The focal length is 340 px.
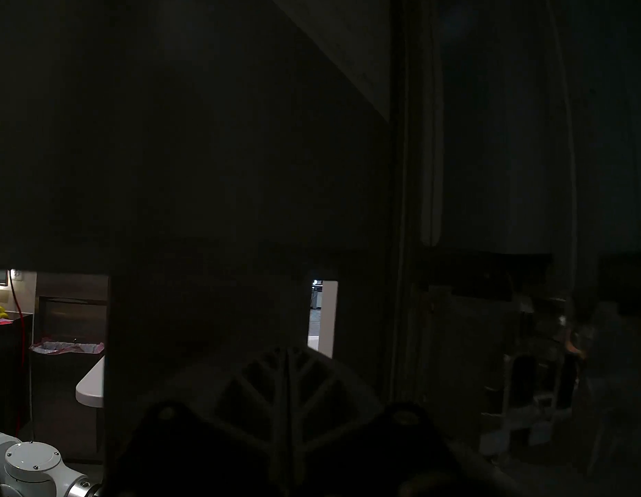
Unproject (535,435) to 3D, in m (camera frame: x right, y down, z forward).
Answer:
(0.105, 0.088, 0.147)

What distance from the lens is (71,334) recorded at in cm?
176.8

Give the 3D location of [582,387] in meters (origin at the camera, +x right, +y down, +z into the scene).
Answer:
(0.117, 0.060, 0.135)

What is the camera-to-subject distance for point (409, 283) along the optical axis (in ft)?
0.859

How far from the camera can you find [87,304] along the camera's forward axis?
6.061 ft

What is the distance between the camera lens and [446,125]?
272mm

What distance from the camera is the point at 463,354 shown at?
221mm

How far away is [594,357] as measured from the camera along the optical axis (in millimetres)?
134

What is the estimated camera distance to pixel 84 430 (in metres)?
1.569

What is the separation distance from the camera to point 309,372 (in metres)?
0.101

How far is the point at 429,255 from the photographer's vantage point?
25.8cm
